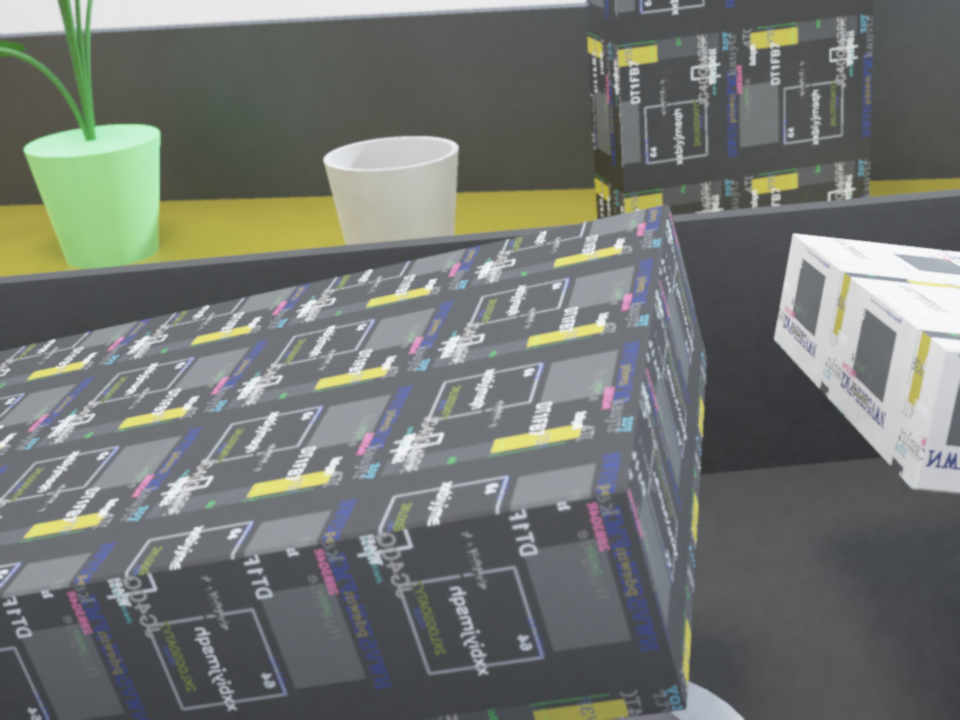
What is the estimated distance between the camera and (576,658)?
0.319m

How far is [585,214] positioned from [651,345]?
68.3 cm

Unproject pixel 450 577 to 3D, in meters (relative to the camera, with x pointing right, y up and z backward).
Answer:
(-0.006, -0.047, -0.316)

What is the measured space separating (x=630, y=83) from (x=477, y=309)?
0.472 meters

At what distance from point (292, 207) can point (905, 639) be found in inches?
28.13

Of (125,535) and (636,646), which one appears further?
(125,535)

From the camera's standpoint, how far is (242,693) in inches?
13.33

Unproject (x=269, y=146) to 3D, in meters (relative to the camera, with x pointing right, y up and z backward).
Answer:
(-0.164, 0.167, -1.145)

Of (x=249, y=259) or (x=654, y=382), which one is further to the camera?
(x=249, y=259)

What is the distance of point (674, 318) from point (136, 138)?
0.671 m

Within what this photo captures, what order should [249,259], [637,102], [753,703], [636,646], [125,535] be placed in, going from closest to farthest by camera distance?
[636,646], [125,535], [753,703], [249,259], [637,102]

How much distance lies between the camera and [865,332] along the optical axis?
450 millimetres

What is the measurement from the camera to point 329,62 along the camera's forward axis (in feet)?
3.645

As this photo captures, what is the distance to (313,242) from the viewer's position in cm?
103.9

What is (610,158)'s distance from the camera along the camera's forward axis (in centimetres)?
90.7

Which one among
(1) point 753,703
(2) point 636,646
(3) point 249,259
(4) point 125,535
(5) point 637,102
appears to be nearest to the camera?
(2) point 636,646

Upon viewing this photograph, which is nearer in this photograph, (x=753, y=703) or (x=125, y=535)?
(x=125, y=535)

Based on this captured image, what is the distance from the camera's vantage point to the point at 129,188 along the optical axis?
1003mm

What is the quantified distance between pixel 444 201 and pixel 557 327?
48.0cm

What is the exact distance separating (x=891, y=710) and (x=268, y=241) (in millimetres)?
669

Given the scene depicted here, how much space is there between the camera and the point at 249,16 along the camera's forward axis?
128.23 inches

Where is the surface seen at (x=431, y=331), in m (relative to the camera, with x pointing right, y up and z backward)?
(-0.014, 0.008, -0.423)

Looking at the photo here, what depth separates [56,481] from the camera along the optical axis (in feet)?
1.301
